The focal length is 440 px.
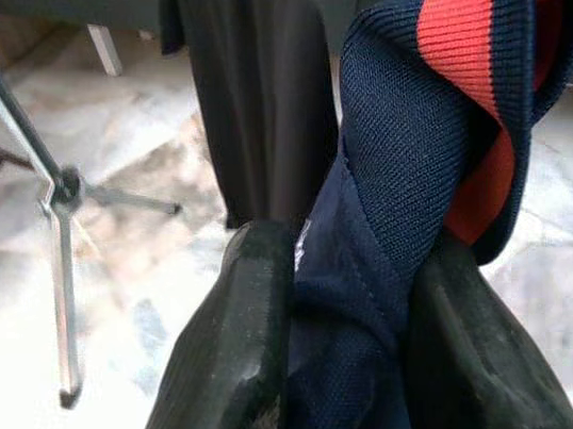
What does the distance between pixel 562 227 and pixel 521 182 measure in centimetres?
107.0

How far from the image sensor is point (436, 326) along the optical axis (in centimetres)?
6.2

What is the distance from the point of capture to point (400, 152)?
0.07 m

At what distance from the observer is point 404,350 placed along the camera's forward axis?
0.240 ft

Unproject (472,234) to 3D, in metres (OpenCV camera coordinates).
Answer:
(0.037, 0.004, 0.083)

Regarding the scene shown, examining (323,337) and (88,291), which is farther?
(88,291)

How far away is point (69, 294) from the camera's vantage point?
703 millimetres

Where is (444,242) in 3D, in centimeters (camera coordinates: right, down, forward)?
(2.8, 0.5, 7.4)

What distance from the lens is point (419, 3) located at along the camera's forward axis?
0.07 m

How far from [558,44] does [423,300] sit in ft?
0.15

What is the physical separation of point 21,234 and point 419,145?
1096 mm

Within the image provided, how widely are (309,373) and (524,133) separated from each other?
5.2 cm

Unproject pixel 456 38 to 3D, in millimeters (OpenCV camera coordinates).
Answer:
(25, -26, 61)

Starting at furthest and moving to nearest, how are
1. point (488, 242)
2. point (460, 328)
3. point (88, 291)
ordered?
point (88, 291), point (488, 242), point (460, 328)

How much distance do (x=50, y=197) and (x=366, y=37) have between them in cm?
68.6

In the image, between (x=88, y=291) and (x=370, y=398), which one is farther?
(x=88, y=291)

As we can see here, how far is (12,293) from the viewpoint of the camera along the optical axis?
0.89 metres

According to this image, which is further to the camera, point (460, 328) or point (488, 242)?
point (488, 242)

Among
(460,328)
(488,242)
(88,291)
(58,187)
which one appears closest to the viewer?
(460,328)

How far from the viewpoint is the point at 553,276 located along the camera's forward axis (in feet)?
2.87

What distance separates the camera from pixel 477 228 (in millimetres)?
81

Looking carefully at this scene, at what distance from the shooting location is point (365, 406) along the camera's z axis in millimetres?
72

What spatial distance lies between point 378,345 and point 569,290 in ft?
3.19
